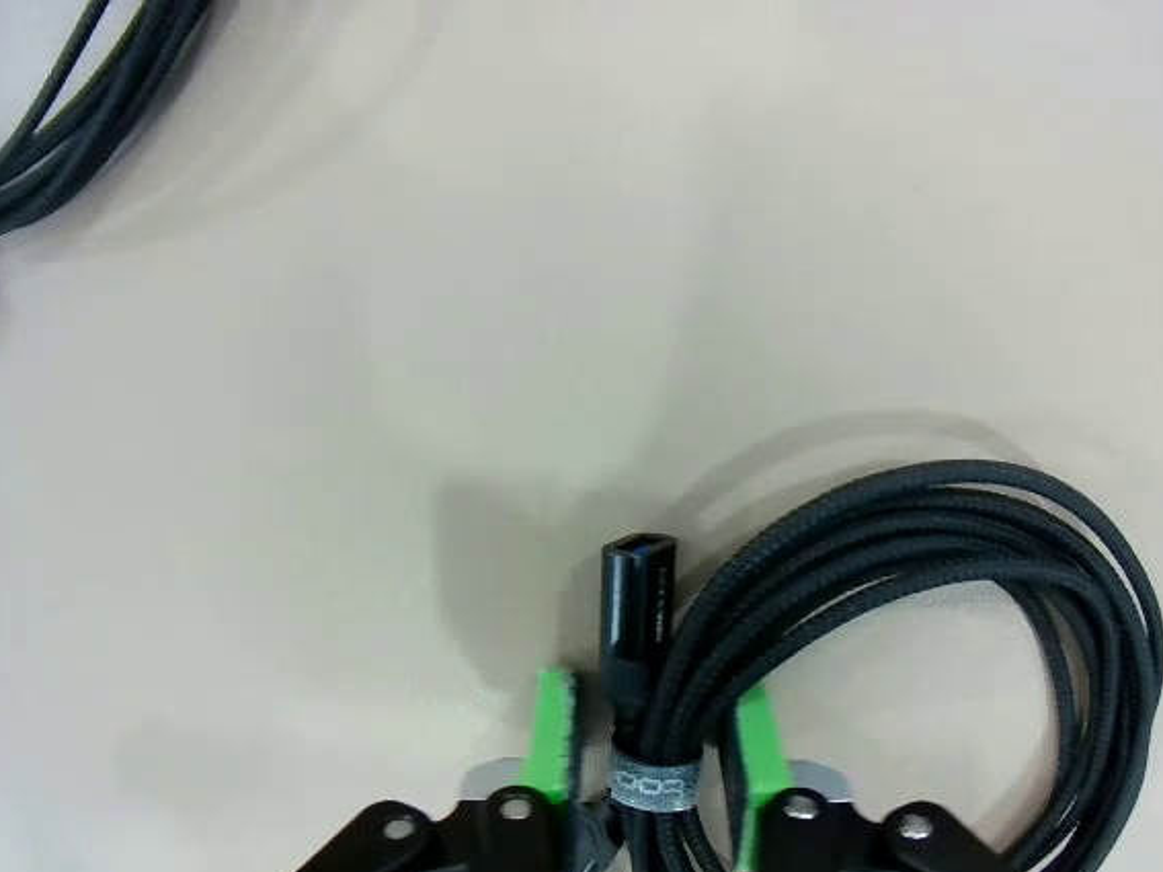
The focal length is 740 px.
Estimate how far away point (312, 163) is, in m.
0.125
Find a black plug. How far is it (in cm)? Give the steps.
Location: (640, 593)
Opposite edges: (599, 632), (669, 634)
Span in the image = √((669 − 599)² + (634 − 632)²) = 70 px
True span ≈ 1.3 cm
Distance = focal length × true span / span in the image = 740 × 1.3 / 70 = 13.7 cm
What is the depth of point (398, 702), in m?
0.159
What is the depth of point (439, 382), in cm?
13.8
